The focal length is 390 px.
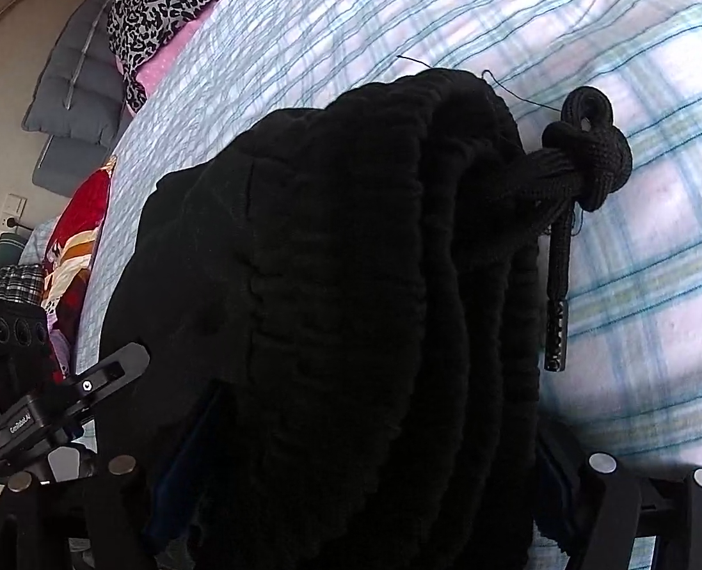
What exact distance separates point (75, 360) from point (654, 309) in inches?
32.99

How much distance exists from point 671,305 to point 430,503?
70 mm

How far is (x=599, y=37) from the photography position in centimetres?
10.3

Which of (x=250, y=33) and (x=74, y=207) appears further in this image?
(x=74, y=207)

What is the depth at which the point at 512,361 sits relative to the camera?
3.21 inches

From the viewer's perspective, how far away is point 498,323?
0.079 metres

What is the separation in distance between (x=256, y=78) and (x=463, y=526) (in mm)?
400

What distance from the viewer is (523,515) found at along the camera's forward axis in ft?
0.239

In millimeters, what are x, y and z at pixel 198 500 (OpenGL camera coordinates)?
(-35, -50, -76)

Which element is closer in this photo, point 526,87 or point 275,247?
point 275,247

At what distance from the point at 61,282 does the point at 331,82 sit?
73.4 centimetres

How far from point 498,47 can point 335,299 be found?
0.150 metres

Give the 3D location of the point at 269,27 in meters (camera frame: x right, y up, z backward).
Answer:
(-0.100, 0.310, -0.395)

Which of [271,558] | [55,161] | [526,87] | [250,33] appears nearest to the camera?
[271,558]

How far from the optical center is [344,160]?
0.236 ft

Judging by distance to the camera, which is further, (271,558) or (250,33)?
(250,33)

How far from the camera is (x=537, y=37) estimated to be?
0.131m

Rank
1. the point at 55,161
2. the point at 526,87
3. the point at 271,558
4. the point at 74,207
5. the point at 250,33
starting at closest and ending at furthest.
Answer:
the point at 271,558 → the point at 526,87 → the point at 250,33 → the point at 74,207 → the point at 55,161

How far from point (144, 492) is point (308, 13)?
1.304 feet

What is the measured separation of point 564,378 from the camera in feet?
0.285

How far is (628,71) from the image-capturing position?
86 mm

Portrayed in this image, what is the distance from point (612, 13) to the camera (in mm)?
102

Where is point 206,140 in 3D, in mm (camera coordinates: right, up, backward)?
(-164, 163, -404)
